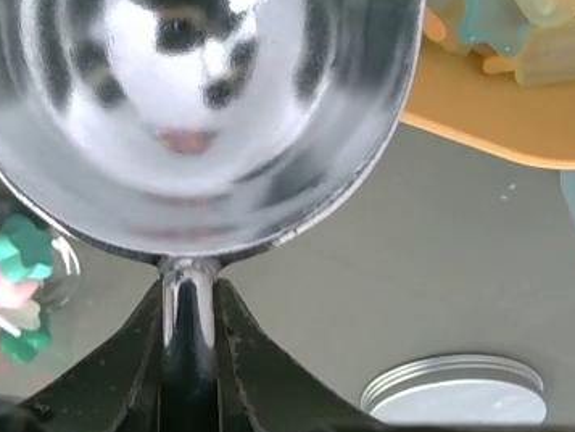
<question>The point at column 398, row 318 vs the point at column 521, row 58, which is nearer the lens?
A) the point at column 398, row 318
B) the point at column 521, row 58</question>
<answer>B</answer>
<question>Report the depth difference of the point at column 387, row 160 with respect to the point at column 240, row 163.
A) 2.0 inches
B) 0.9 inches
C) 4.1 inches
D) 0.4 inches</question>
<answer>C</answer>
<question>How far is the point at column 279, row 369 from the point at column 521, row 58?
A) 6.3 inches
B) 3.9 inches</question>
<answer>B</answer>
<question>How far back from the lens is the point at column 435, row 70?
A) 12.5 inches
B) 5.9 inches</question>
<answer>B</answer>
<question>The point at column 387, row 160 from the point at column 435, row 70, distance?
A) 2.2 inches
B) 4.7 inches</question>
<answer>A</answer>
<question>Is the point at column 279, row 369 at less than 1.6 inches from the camera?
A) No
B) Yes</question>
<answer>A</answer>
<question>How far from the camera would you say the point at column 206, row 366 is?
A) 2.1 inches
B) 3.6 inches</question>
<answer>B</answer>
<question>Give an estimate of the distance between the point at column 398, row 318 and the point at column 206, row 366.
A) 3.8 inches
B) 1.9 inches
C) 7.5 inches</question>
<answer>C</answer>
